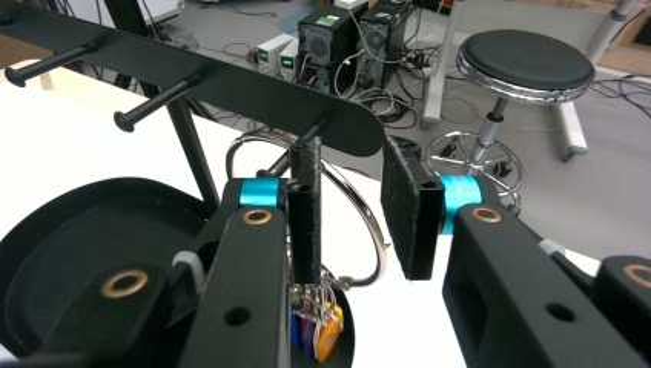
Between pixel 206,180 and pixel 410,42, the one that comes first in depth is pixel 206,180.
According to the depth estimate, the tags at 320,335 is 204 millimeters from the camera.
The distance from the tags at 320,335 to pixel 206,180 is 129 millimeters.
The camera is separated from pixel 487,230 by 69 millimeters.
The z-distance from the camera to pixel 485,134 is 1012 millimeters.
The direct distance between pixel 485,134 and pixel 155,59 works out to 1032 millimeters.
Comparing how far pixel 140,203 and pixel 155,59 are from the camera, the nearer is pixel 155,59.
